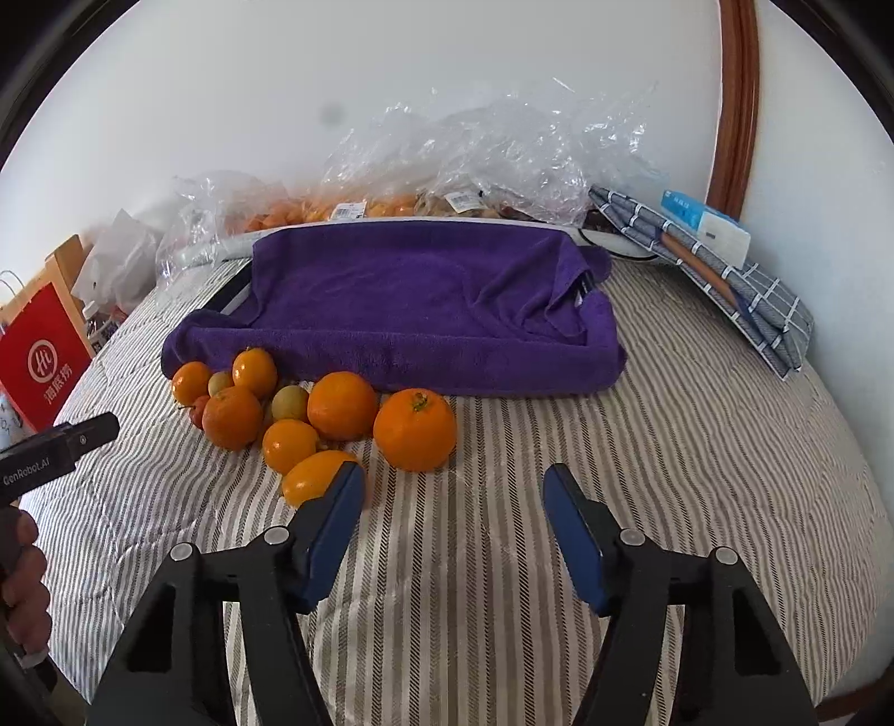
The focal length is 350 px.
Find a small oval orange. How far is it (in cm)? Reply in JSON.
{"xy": [315, 477], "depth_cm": 14.6}
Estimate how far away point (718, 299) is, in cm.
27.2
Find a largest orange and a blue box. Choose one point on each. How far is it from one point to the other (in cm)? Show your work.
Largest orange: pixel (413, 429), depth: about 16.4 cm
Blue box: pixel (703, 224), depth: about 30.9 cm
Gap in the image plane: about 39.1 cm
Depth gap = 30.9 - 16.4 = 14.5 cm
Total distance = sqrt(gap in the image plane^2 + depth gap^2) = sqrt(39.1^2 + 14.5^2) = 41.7 cm
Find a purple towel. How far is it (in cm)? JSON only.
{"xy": [413, 301], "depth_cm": 28.4}
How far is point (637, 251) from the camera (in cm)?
34.6
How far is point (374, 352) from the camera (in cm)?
20.4
